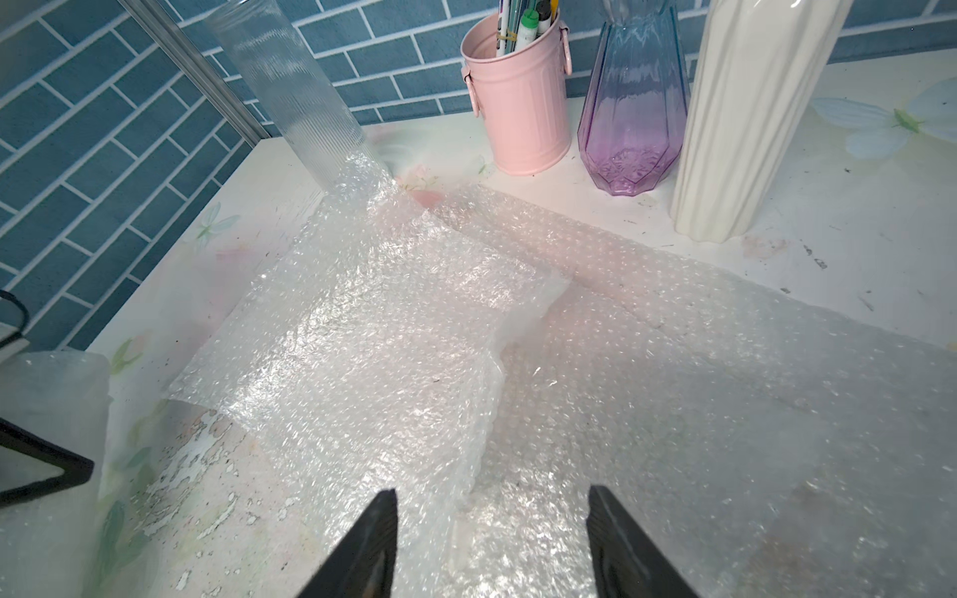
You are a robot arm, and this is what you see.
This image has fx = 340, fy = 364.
With depth held fixed, what translation aligns the gripper with the pink cup?
right: 1.1 inches, then up: 4.8 inches
which way to nudge the arm for the purple vase, left or right
right
To grab the bubble wrap at column 350, row 362, do I steer left or right?
left
How far ahead of the fingertips, in the direction they point, is the bubble wrap at column 350, row 362?
8.0 inches
Determine the axial distance between the fingertips and the pink cup.
11.5 inches
